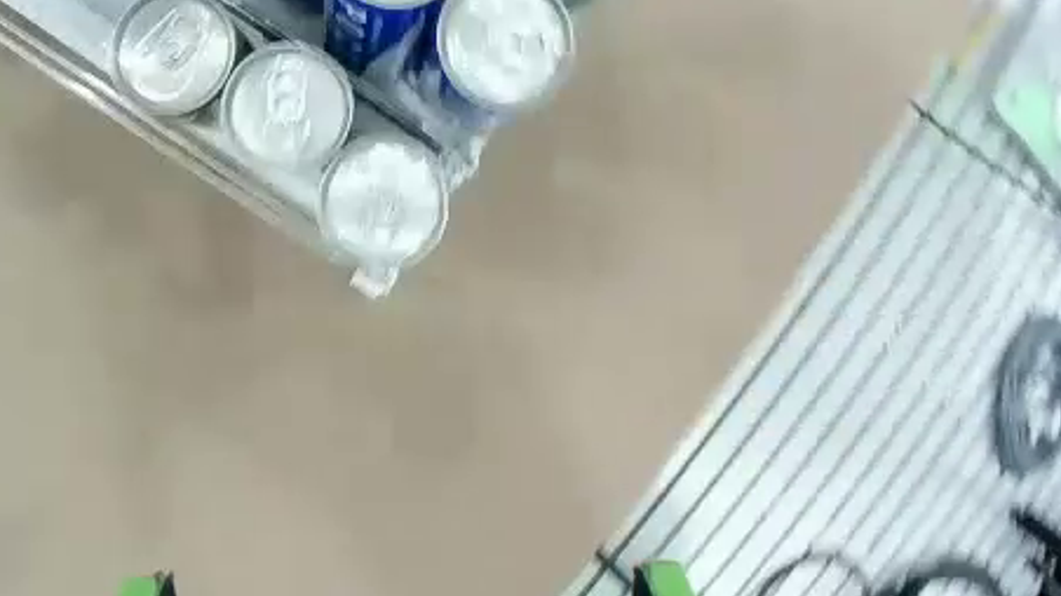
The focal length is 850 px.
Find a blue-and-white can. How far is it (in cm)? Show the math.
Position in the image: (494, 57)
Edges: (440, 16), (557, 86)
Span in the image = √((557 - 440)² + (86 - 16)²) = 136 px
True span ≈ 5.1 cm
Depth = focal length × true span / span in the image = 850 × 5.1 / 136 = 31.9 cm
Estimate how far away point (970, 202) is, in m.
0.595
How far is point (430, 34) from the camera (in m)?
0.322
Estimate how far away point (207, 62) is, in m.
0.318
